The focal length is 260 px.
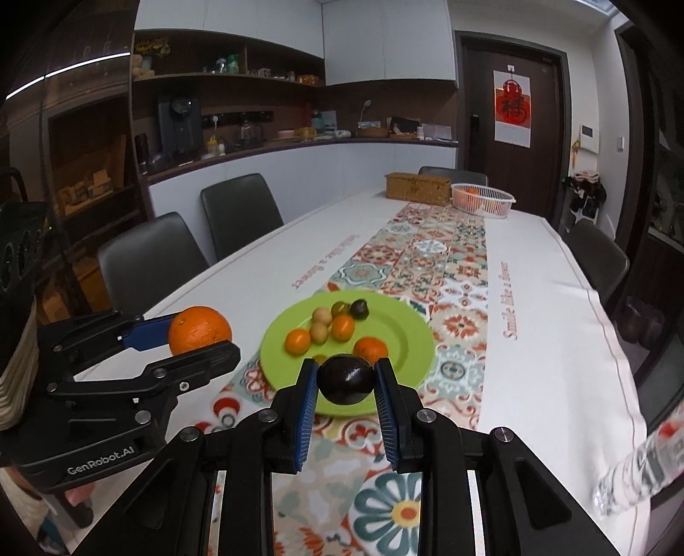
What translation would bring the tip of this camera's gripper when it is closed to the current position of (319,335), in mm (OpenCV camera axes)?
(-34, 15, 200)

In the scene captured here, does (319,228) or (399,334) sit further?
(319,228)

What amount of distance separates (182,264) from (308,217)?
0.460 m

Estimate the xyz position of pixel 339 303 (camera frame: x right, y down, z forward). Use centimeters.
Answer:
(-1.0, 1.2, 37.0)

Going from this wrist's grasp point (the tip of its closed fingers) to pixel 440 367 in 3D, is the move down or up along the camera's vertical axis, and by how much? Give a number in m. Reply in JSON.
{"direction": "down", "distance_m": 0.052}

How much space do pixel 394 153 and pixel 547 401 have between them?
1.890 metres

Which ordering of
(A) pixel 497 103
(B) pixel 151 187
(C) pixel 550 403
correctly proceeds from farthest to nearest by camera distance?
(A) pixel 497 103 > (B) pixel 151 187 > (C) pixel 550 403

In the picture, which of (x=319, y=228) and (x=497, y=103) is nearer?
(x=319, y=228)

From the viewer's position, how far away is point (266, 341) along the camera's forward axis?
32.3 centimetres

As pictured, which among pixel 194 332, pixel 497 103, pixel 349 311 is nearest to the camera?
pixel 194 332

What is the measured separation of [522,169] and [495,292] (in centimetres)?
202.6

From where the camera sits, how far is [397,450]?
6.7 centimetres

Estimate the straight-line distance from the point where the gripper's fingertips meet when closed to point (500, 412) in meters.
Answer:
0.221

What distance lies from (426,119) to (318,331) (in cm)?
206.5

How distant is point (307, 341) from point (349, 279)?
0.190 metres

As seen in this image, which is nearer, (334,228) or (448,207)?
(334,228)

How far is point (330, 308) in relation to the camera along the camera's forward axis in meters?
0.386

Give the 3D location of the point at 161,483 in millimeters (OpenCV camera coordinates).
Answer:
(-50, 51, 44)

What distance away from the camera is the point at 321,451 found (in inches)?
8.64

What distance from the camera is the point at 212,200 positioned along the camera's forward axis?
0.936 m

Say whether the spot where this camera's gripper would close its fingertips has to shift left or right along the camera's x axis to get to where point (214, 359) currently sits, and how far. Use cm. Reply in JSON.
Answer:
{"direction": "left", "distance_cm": 6.5}

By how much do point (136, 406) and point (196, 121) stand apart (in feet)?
5.169

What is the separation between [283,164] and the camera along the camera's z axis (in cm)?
132.5

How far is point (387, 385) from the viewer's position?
0.316 feet

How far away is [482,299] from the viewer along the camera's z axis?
0.409m

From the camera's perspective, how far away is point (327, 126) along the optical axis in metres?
2.028

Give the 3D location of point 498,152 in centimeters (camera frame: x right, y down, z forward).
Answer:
(126.9, -118.0, 170.0)
